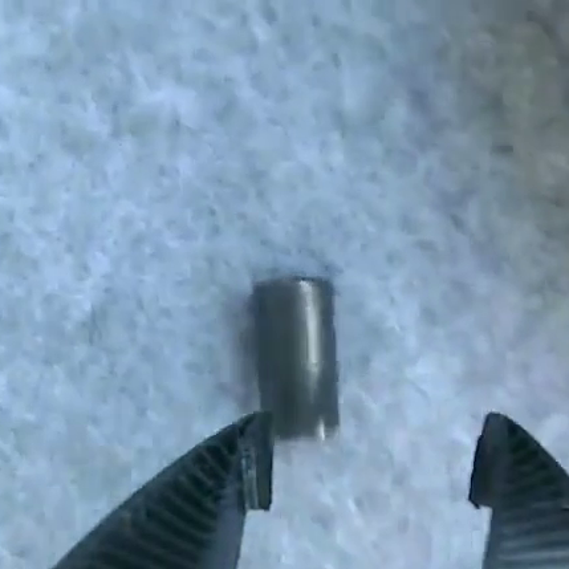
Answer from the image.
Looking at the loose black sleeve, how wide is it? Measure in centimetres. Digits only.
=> 1.9
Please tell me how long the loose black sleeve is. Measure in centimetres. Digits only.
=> 3.7
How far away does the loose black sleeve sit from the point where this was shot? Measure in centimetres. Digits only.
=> 13.7
